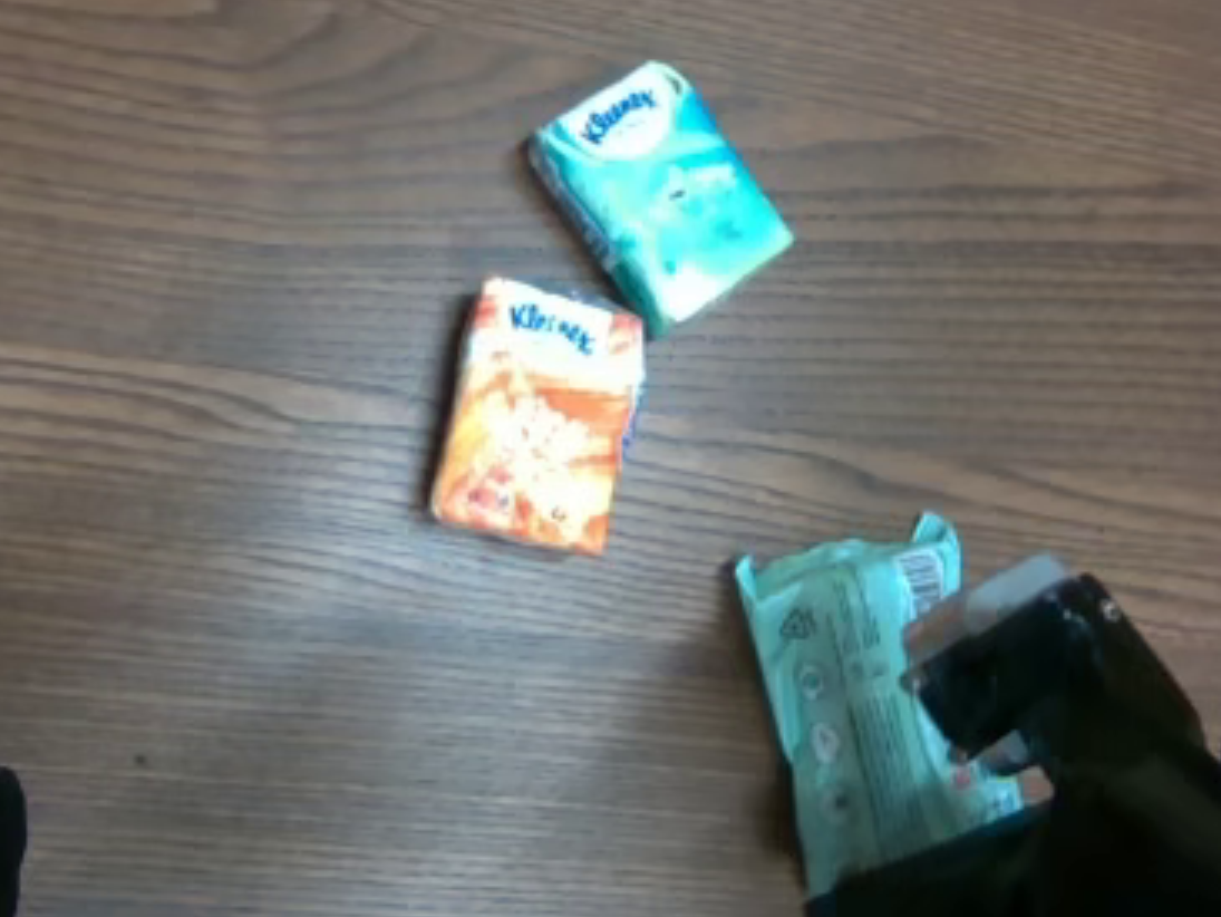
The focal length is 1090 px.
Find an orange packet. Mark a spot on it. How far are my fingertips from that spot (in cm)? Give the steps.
Where the fingertips would meet: at (509, 809), depth ≈ 9.5 cm
Orange packet: at (550, 383), depth ≈ 31.9 cm
Forward = object depth - fingertip depth = 31.9 - 9.5 = 22.4 cm
Right of the fingertips ≈ 1.0 cm
Down from the fingertips ≈ -4.6 cm
Distance = √(forward² + right² + down²) = √(22.4² + 1.0² + (-4.6)²) = 22.9 cm
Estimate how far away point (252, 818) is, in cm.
31.6
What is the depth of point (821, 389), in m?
0.37
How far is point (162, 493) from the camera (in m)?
0.32
